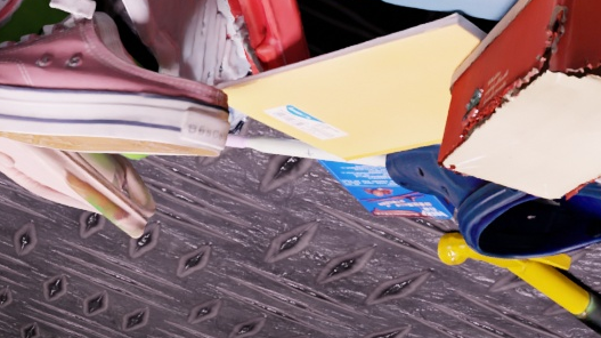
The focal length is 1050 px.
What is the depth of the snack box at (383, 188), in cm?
88.8
